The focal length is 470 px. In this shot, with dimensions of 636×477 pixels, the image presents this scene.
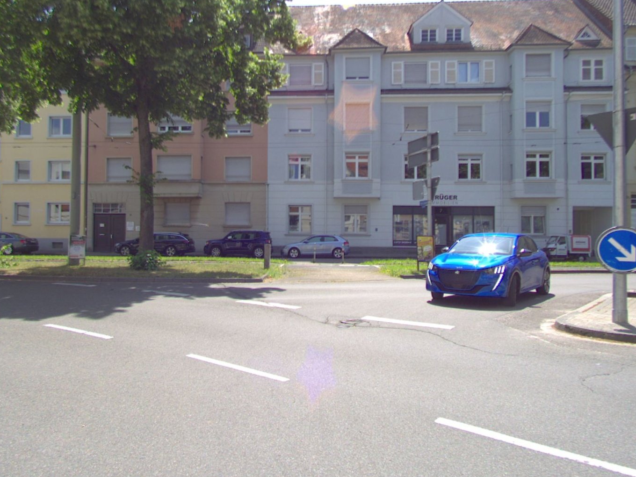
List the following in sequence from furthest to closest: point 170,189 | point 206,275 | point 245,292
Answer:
point 170,189, point 206,275, point 245,292

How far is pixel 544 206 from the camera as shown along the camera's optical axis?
31973mm

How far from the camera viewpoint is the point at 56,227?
31.7 meters

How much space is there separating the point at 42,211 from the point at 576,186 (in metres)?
36.4

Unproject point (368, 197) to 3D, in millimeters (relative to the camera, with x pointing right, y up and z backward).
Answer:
(3364, 2689, -31796)

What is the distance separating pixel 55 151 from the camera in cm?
3172

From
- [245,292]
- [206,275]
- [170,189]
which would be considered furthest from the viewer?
[170,189]

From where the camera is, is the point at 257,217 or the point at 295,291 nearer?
the point at 295,291

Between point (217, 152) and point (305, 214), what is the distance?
31.7 feet

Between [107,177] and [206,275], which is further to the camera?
[107,177]

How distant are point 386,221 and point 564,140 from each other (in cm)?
1255

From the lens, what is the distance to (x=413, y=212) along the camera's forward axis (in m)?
32.1

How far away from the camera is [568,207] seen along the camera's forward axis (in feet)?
104

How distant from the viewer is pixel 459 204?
32036 millimetres

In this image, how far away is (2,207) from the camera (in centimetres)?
3166

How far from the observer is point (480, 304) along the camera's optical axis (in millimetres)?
9172

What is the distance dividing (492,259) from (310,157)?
2354cm

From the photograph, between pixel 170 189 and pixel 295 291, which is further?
pixel 170 189

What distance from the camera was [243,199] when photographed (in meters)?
31.7

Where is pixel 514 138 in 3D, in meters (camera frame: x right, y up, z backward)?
(12.59, 6.32, -31.04)

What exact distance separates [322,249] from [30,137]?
22.6 metres

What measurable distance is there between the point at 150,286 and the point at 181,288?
3.56 ft

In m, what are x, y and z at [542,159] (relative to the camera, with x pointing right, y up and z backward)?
(16.18, 5.57, -35.08)
